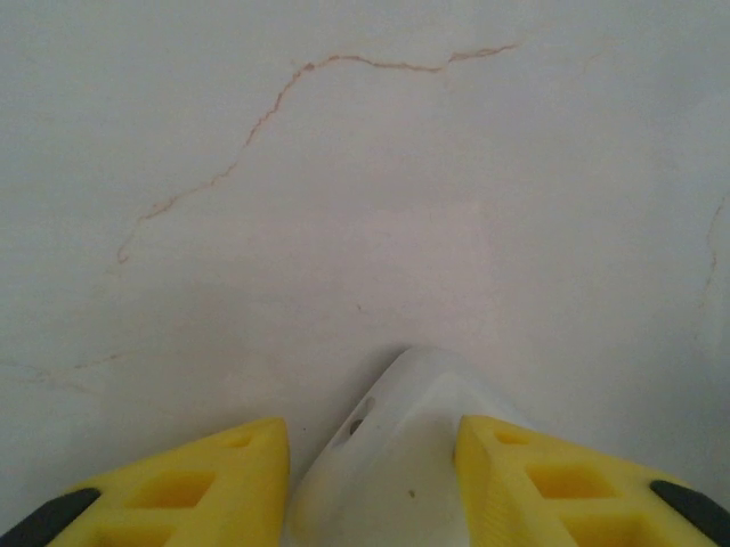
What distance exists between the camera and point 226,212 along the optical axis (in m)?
0.099

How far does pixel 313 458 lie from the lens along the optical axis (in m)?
0.100

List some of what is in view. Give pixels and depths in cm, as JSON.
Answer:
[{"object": "remote control", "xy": [387, 486], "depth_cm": 8.9}]

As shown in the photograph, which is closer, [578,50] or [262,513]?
[262,513]

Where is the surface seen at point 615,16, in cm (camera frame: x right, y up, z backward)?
(8.8, 9.1, -15.7)

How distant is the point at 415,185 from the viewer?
118mm

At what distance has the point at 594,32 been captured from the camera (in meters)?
0.152

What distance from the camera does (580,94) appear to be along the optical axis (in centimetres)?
14.6

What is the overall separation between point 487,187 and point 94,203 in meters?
0.097

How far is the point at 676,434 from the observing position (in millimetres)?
145

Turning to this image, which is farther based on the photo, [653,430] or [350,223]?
[653,430]

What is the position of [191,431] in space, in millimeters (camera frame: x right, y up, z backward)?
(-36, -32, -91)

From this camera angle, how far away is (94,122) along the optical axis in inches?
3.59

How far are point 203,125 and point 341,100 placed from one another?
0.035 metres

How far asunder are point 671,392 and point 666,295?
0.032 metres

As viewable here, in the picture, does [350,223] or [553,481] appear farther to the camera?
[350,223]

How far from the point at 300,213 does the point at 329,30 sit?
0.049m

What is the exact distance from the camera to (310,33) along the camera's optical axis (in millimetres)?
112
